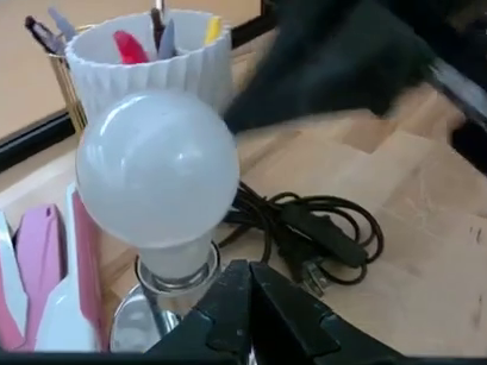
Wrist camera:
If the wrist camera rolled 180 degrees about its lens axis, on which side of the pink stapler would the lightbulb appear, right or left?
left

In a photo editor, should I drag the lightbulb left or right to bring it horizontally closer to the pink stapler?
left

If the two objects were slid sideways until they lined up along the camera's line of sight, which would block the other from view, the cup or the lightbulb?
the lightbulb

